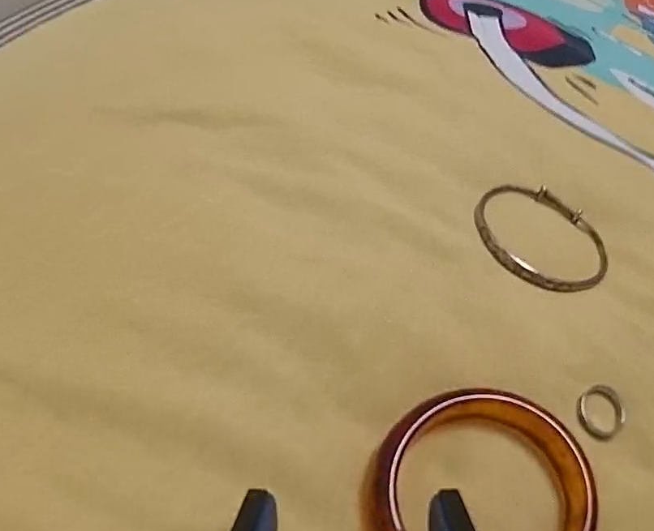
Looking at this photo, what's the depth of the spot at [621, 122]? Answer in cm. 33.3 cm
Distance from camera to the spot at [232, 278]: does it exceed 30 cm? No
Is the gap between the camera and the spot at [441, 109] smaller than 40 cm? Yes
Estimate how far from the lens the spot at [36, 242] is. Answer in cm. 20.3 cm
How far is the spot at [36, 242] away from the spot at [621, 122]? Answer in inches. 15.6 in
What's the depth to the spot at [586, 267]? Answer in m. 0.215 m
